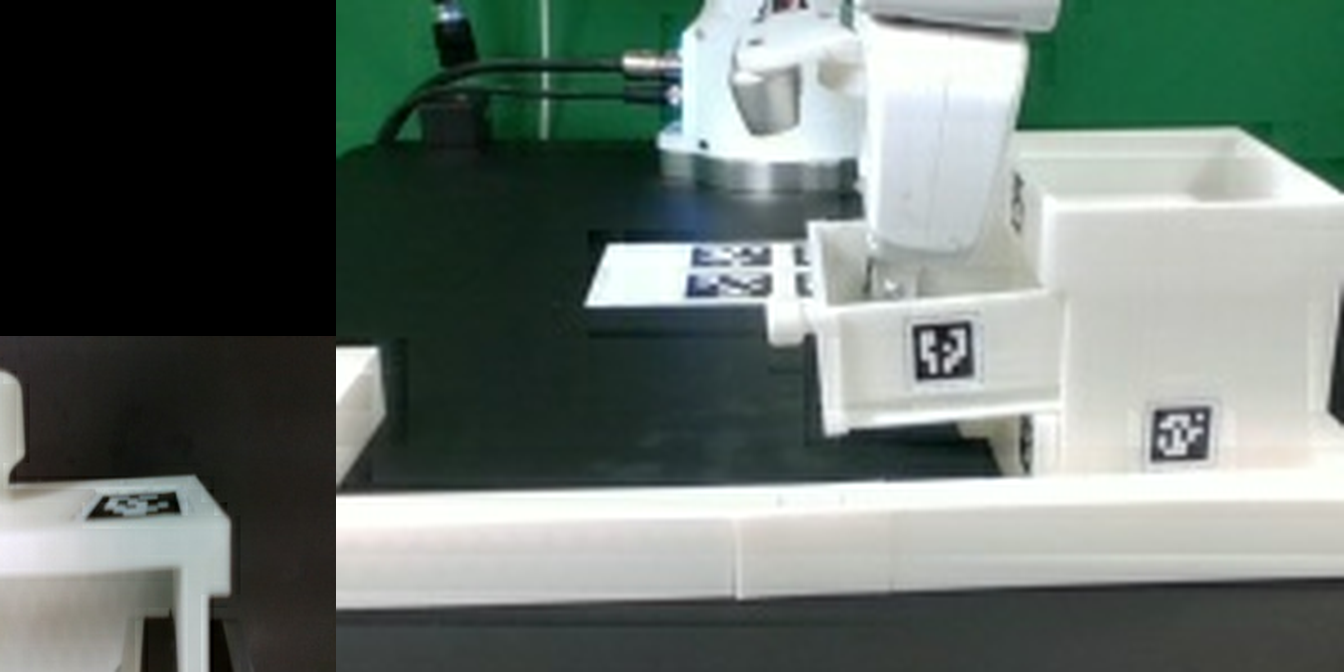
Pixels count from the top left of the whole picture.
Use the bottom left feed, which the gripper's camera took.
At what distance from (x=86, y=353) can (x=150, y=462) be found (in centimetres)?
4.3

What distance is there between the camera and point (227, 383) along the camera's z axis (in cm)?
13.2

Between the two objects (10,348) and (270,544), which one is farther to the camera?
(270,544)

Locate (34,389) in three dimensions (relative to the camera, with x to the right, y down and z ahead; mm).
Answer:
(-65, -31, 125)

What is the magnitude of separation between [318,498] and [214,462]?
0.06 m

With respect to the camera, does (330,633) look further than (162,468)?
Yes

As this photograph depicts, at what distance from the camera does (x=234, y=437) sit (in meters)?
0.14

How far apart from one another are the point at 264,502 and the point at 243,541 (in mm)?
16

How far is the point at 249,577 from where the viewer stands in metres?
0.15

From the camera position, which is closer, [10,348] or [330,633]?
[10,348]

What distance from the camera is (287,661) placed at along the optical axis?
6.13 inches

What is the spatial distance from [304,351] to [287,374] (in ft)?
0.03

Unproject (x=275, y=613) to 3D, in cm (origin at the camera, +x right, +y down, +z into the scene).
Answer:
(6.2, 3.5, 15.1)

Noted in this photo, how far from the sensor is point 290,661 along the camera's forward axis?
0.511 feet

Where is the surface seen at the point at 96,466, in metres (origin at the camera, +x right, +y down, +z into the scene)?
(-0.037, -0.011, 0.133)

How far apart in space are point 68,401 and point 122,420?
0.03m

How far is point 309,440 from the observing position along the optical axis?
139 mm

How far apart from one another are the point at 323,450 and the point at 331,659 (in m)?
0.07

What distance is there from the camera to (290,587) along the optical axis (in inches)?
5.88

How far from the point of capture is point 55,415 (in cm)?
12.8

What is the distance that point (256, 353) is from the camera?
5.16 inches
